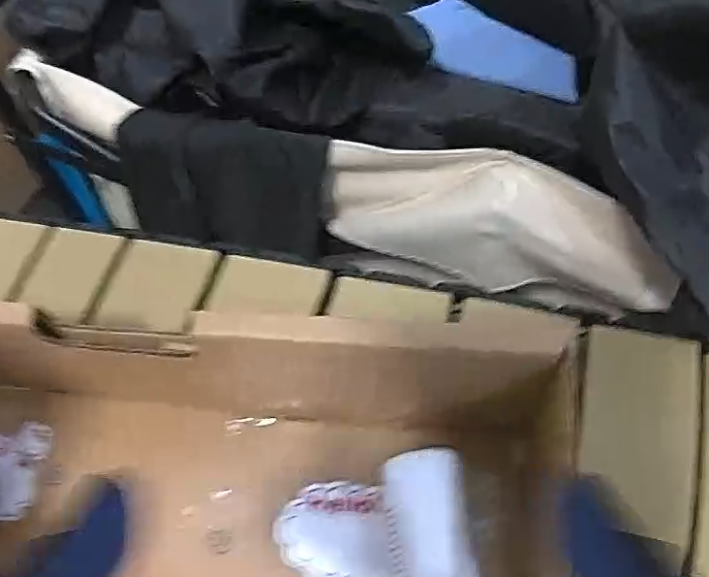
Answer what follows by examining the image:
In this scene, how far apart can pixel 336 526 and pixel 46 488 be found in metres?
0.131

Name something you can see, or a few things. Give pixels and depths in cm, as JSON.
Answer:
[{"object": "tube", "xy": [437, 558], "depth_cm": 17.7}]

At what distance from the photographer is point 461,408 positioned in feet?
0.675

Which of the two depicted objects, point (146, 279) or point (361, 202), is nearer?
point (146, 279)

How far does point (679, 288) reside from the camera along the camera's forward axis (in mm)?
239

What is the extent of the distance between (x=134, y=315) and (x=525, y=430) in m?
0.187

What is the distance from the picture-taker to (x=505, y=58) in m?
0.422

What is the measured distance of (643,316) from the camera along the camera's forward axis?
249 millimetres

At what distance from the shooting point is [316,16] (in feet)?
1.090

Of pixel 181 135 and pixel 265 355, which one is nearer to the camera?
pixel 265 355

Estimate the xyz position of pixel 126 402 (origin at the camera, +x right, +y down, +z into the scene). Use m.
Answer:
(-0.100, 0.050, 0.246)

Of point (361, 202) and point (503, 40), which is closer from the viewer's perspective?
point (361, 202)

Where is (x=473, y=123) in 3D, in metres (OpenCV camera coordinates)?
(0.077, -0.108, 0.375)

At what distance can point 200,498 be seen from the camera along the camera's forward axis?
0.726ft

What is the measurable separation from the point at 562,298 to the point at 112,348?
207mm

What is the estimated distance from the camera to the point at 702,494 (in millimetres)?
204

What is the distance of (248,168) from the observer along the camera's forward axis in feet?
1.052

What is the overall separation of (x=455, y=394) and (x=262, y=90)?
0.211 meters
